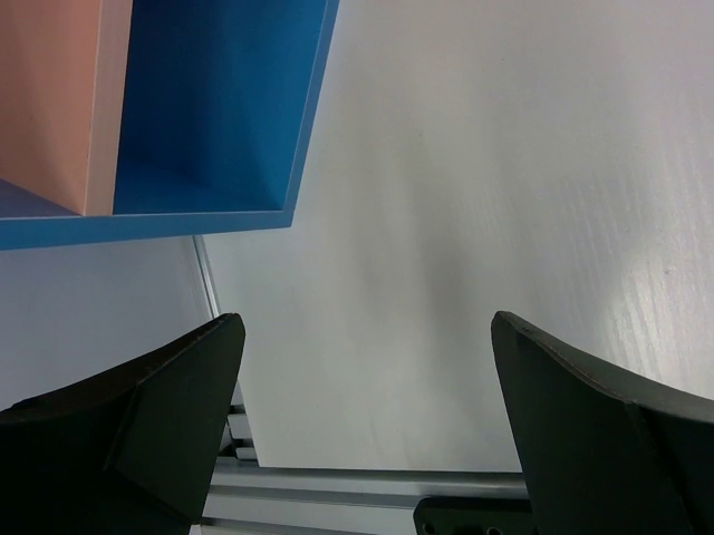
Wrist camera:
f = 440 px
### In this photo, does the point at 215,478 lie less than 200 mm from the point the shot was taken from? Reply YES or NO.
NO

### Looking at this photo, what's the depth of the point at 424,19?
238 mm

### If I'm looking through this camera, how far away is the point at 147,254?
367 mm

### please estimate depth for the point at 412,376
269 mm

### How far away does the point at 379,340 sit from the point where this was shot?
276 mm

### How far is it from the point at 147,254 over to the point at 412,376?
247 mm

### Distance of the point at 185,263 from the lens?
372 mm

